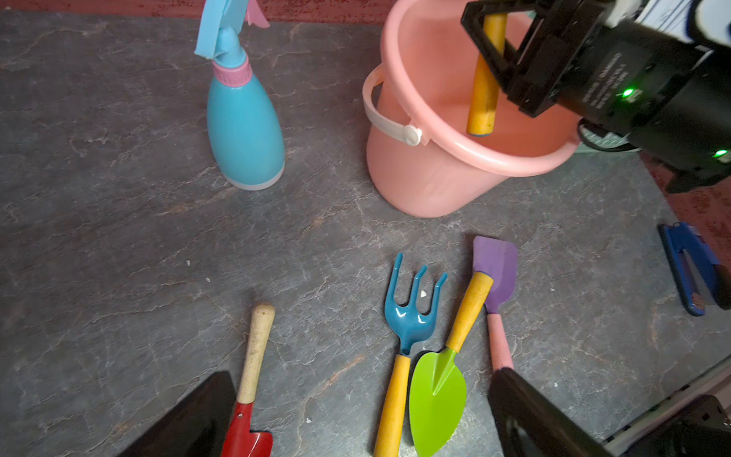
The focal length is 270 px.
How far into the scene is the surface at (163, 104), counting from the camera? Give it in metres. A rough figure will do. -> ~0.36 metres
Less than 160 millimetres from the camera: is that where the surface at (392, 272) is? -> No
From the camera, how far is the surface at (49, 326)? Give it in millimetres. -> ~256 millimetres
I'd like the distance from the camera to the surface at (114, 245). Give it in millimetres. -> ~291 millimetres
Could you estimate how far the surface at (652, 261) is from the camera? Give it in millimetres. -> ~498 millimetres
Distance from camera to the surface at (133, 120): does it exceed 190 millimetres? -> Yes
